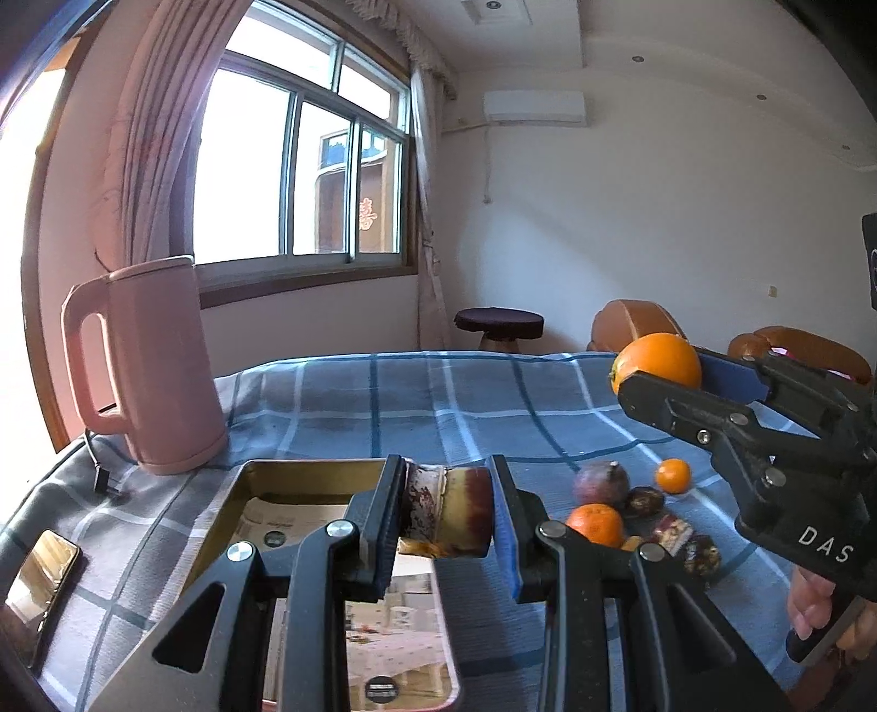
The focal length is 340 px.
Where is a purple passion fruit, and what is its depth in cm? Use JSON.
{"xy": [602, 483], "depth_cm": 24.4}
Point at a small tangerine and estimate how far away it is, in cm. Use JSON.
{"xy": [673, 474], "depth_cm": 26.8}
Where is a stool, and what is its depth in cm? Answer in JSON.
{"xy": [499, 323], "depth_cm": 214.5}
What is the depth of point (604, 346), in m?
1.753
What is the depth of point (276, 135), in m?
1.104
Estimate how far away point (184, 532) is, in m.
0.200
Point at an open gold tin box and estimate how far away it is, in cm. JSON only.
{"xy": [307, 474], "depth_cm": 25.9}
